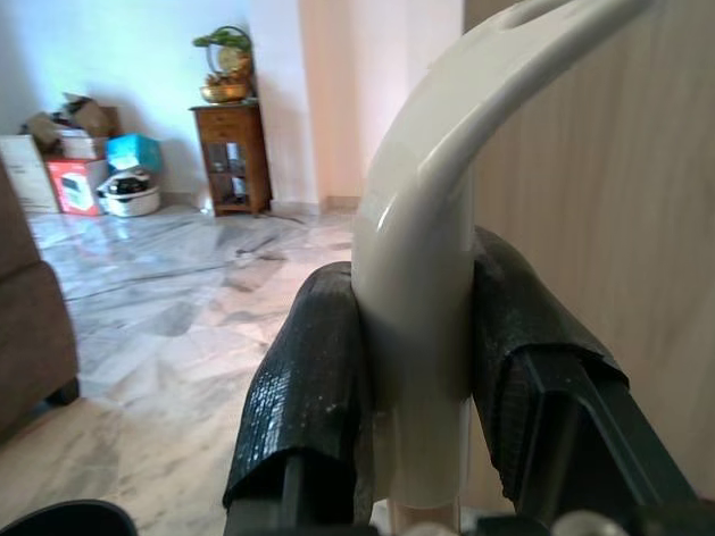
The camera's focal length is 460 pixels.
The point at x=641, y=166 nearer to the lens than the curved grip at x=432, y=258? No.
The point at x=429, y=469 — depth? No need to be exact. 0.09 metres.
Would you say the point at x=180, y=509 is behind the point at x=383, y=248, depth-wise, from the camera's view? Yes.
